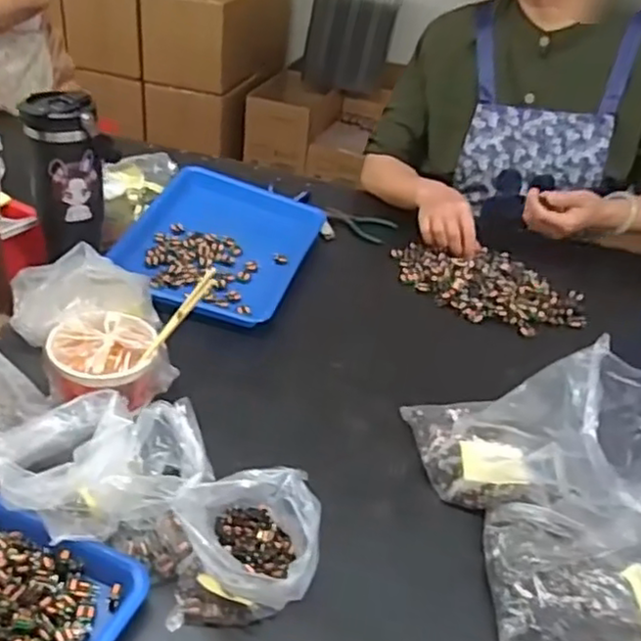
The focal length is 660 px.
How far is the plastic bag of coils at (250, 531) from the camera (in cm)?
56.0
